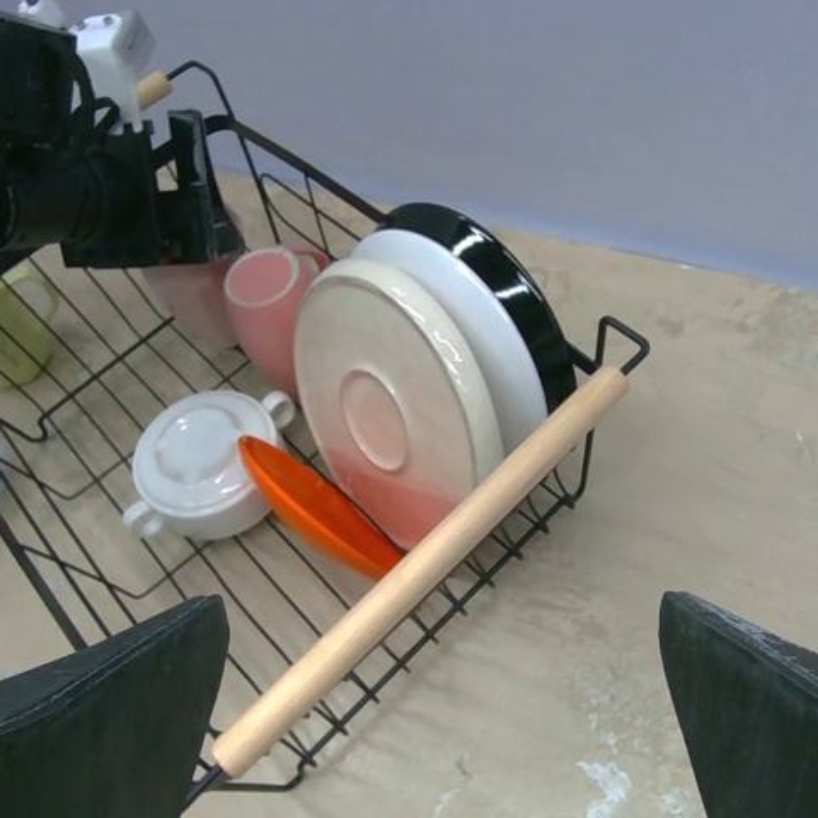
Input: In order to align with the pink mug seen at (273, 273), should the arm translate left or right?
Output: Left.
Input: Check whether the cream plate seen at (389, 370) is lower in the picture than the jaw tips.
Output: No.
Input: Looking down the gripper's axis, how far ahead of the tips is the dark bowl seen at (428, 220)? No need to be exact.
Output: 0.33 m.
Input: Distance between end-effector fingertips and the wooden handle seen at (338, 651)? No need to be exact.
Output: 0.18 m.
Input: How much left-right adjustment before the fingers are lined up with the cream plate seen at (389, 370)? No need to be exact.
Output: 0.03 m to the left.
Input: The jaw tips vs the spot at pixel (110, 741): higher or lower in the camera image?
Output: Higher.
